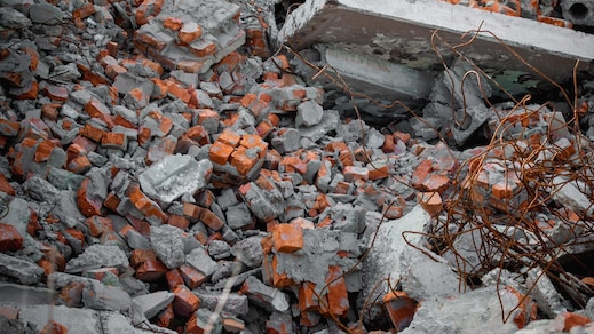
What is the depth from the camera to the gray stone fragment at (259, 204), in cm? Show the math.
Edges: (243, 200), (284, 200)
True size across the view ≈ 30.4 cm
Size in the image = 284 - 243 = 41 px
Focal length ≈ 610 px
Distance from the camera = focal length · true size / size in the image = 610 · 30.4 / 41 = 452.3 cm
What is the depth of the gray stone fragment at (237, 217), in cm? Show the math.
Edges: (226, 221), (251, 214)
True size across the view ≈ 19.3 cm
Size in the image = √((251 - 226)² + (221 - 214)²) = 26 px
Distance from the camera = focal length · true size / size in the image = 610 · 19.3 / 26 = 452.8 cm
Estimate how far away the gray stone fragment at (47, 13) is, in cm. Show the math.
Edges: (28, 11), (63, 15)
True size across the view ≈ 31.1 cm
Size in the image = √((63 - 28)² + (15 - 11)²) = 35 px
Distance from the camera = focal length · true size / size in the image = 610 · 31.1 / 35 = 542.0 cm
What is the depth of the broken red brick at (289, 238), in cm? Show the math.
Edges: (271, 237), (303, 237)
True size across the view ≈ 21.0 cm
Size in the image = 303 - 271 = 32 px
Distance from the camera = focal length · true size / size in the image = 610 · 21.0 / 32 = 400.3 cm
